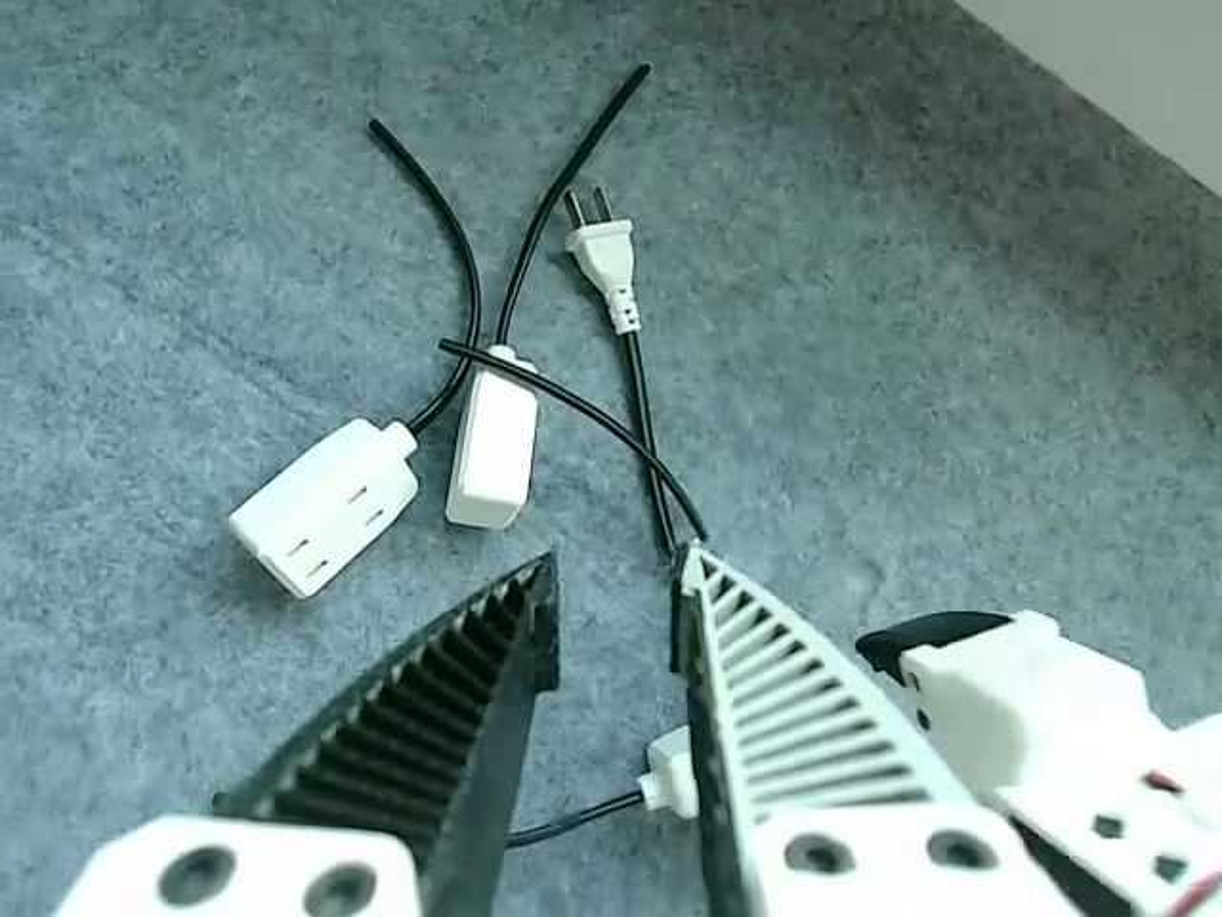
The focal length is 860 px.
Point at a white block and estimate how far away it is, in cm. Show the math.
Pixel: (487, 440)
Edge pixels: (483, 528), (504, 379)
Apparent span = √((504 - 483)² + (528 - 379)²) = 150 px
True span ≈ 4.7 cm
Distance = focal length · true span / apparent span = 860 · 4.7 / 150 = 26.9 cm
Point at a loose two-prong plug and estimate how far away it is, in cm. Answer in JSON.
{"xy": [608, 251], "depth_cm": 30.3}
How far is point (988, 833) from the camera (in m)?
0.08
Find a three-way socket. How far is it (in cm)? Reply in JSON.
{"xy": [327, 505], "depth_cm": 24.5}
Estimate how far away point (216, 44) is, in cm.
28.7
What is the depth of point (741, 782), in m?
0.09
